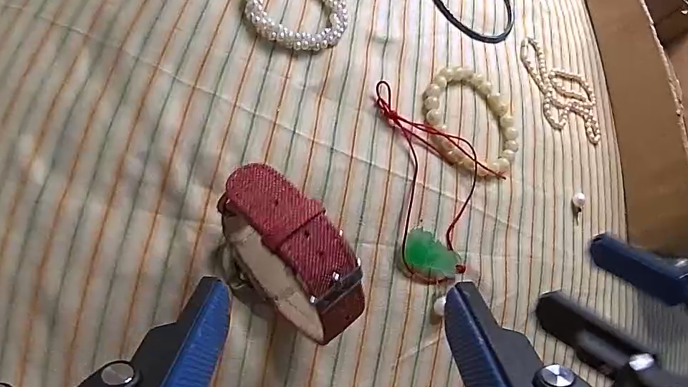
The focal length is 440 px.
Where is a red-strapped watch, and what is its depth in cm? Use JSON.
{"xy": [282, 239], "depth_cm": 12.3}
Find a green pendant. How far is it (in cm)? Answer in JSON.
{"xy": [425, 255], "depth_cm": 19.4}
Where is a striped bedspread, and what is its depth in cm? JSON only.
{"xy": [15, 84], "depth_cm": 14.6}
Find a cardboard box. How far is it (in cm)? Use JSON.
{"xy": [680, 145], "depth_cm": 22.0}
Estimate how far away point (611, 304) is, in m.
0.240
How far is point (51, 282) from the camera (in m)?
0.137
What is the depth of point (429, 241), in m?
0.196
